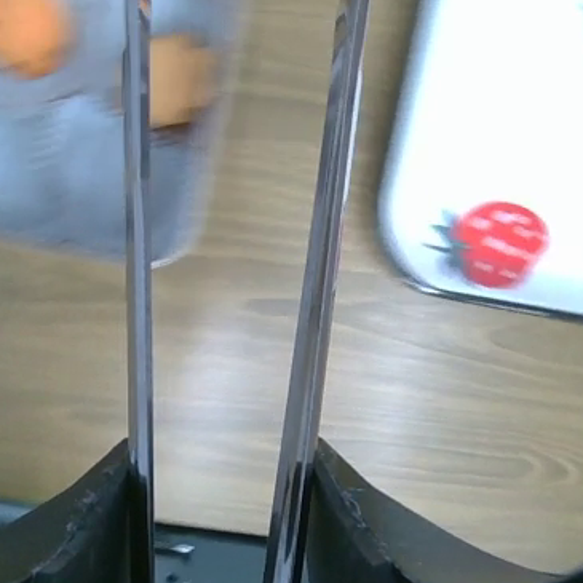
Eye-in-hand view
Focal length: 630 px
Operator check: the white strawberry-print tray near (559, 181) left or right of TCP?
a. right
b. left
a.
How far must you still advance to be level with the white strawberry-print tray near (559, 181)?
a. 0.038 m
b. 0.066 m
c. 0.114 m
d. 0.199 m
d.
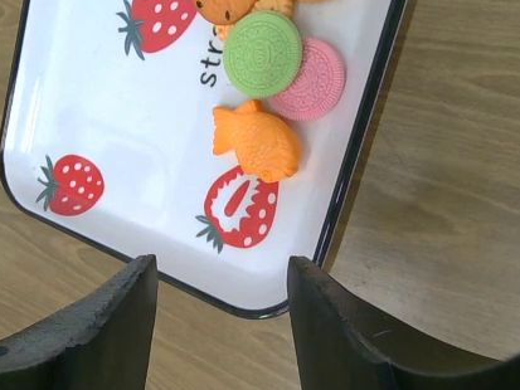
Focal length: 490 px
Operator check: the white strawberry-print tray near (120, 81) left or right of TCP?
a. right
b. left
b.
How far must you still advance to be level with the green cookie near (265, 44)?
a. 0.281 m
b. 0.147 m
c. 0.077 m
d. 0.040 m
b.
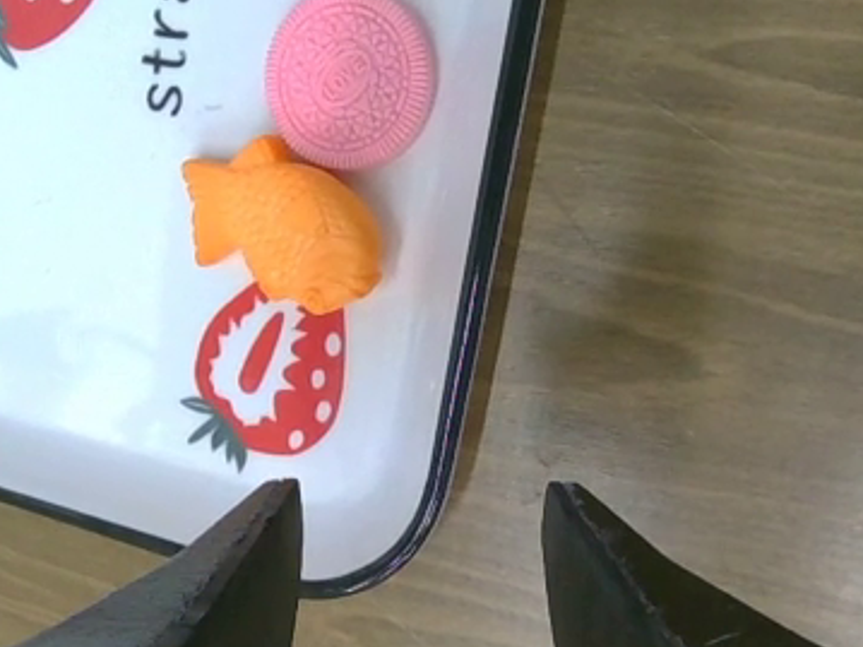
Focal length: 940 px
Operator check: the pink cookie left or right of TCP?
a. right
b. left
b.
How far must you still advance to be level with the pink cookie?
a. 0.139 m
b. 0.275 m
a.
